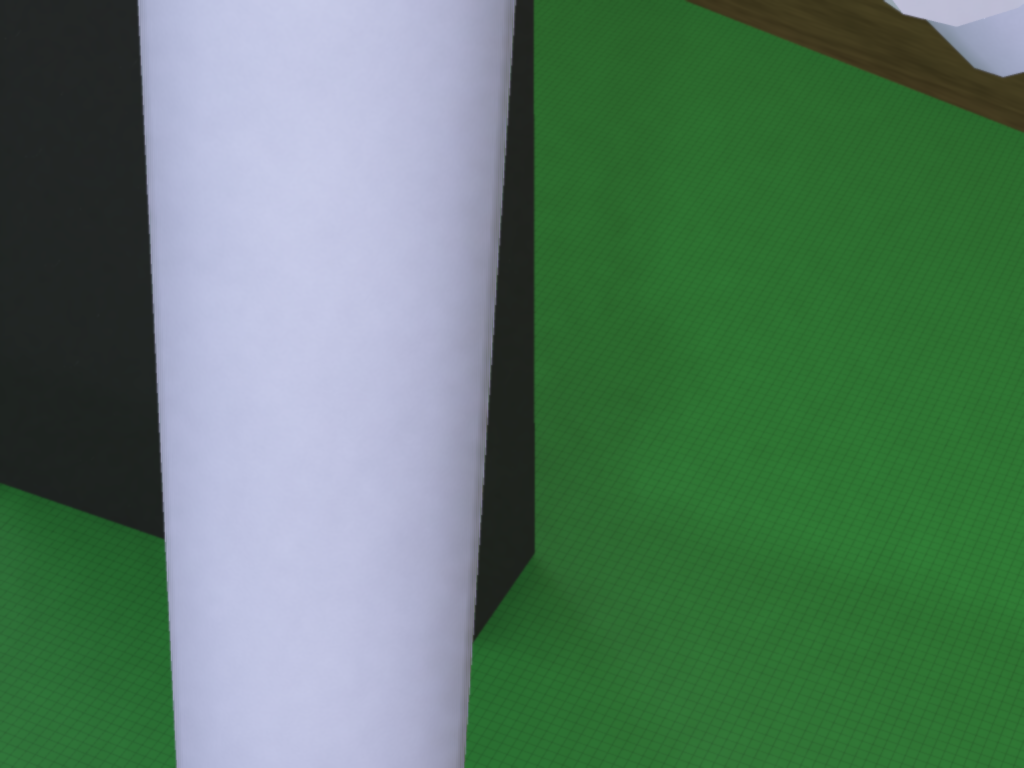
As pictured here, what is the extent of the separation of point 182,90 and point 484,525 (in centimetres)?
184.2

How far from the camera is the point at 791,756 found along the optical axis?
82.98 inches

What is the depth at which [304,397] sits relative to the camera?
360 millimetres

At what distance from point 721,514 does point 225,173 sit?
2087 millimetres

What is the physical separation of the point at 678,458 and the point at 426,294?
83.98 inches

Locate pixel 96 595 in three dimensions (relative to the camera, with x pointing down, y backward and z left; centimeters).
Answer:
(23.4, -229.9, 45.9)

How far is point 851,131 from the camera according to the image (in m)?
3.051

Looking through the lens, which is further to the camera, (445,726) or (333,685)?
(445,726)

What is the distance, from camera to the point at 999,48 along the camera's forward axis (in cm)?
51.0

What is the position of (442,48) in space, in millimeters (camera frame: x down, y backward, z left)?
(-53, -327, 11)

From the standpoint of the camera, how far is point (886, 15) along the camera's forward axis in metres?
3.111

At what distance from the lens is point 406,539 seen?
1.264 feet

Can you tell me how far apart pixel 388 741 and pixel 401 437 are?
0.252 ft

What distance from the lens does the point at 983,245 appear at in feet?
9.246

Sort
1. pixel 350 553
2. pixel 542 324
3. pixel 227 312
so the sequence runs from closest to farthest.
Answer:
pixel 227 312 → pixel 350 553 → pixel 542 324

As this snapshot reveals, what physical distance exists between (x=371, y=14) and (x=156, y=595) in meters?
2.036

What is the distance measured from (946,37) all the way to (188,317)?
0.805 ft

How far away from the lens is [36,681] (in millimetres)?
2198

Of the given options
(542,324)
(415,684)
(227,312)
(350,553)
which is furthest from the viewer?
(542,324)

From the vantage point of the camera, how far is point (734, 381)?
2.589 metres

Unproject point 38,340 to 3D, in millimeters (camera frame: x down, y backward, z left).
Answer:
(-47, -2259, 514)

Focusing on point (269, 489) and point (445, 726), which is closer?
point (269, 489)

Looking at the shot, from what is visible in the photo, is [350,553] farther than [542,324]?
No
